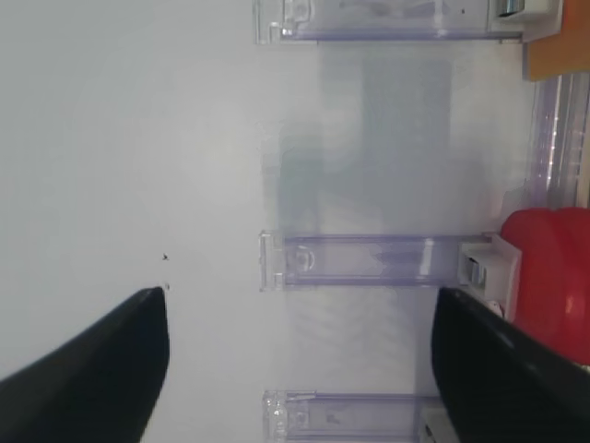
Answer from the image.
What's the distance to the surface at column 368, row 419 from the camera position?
31 centimetres
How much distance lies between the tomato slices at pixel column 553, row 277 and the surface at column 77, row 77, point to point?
28 centimetres
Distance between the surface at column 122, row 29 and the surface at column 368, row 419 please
30 centimetres
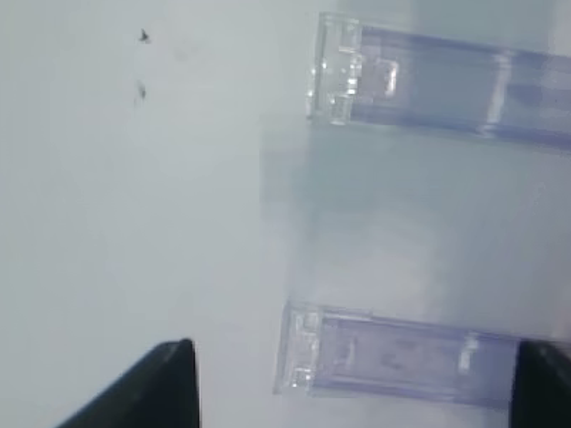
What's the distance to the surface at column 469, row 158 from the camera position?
26 centimetres
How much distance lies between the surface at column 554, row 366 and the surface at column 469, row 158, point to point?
17 centimetres
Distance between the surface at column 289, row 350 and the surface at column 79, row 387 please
9 centimetres
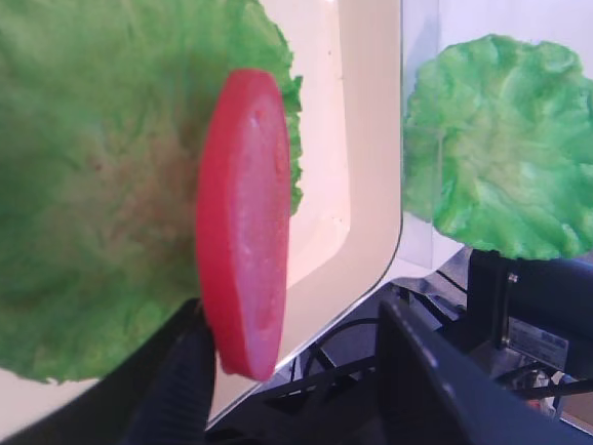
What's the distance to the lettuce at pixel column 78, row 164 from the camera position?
13 centimetres
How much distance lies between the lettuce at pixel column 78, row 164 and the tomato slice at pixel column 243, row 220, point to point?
5 centimetres
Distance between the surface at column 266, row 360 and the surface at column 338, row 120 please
14 centimetres
